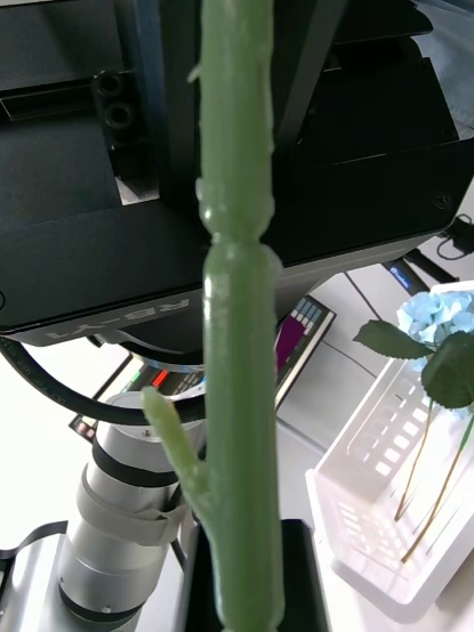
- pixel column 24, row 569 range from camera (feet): 1.1
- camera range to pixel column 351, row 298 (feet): 7.5
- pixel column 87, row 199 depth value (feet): 0.3
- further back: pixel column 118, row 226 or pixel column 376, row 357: pixel column 376, row 357
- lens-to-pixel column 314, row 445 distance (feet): 7.3
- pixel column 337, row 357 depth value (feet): 7.4
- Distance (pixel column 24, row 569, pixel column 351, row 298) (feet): 6.9
